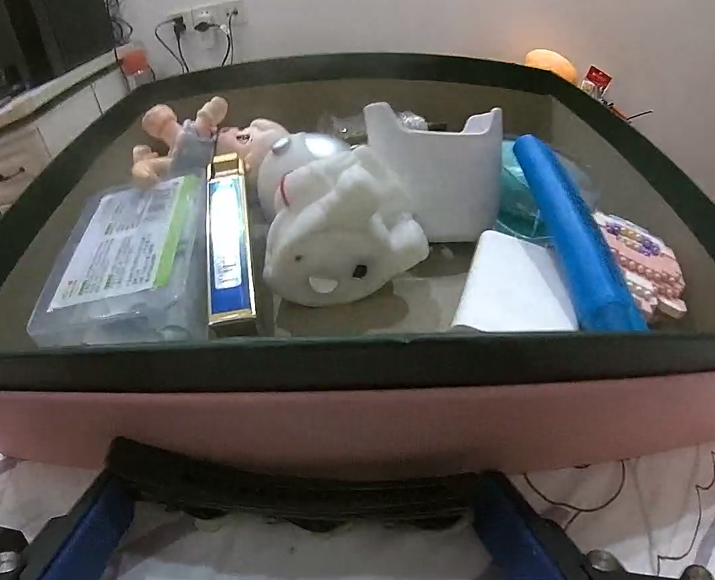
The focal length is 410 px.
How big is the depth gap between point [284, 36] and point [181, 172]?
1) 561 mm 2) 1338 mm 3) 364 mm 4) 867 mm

4)

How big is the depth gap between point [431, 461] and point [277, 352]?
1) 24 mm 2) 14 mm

1)

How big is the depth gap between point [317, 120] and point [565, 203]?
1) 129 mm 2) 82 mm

1)

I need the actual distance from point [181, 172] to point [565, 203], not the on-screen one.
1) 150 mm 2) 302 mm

1)

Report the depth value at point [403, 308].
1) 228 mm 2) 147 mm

2)

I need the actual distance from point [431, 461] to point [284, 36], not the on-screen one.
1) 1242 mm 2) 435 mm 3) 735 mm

1)

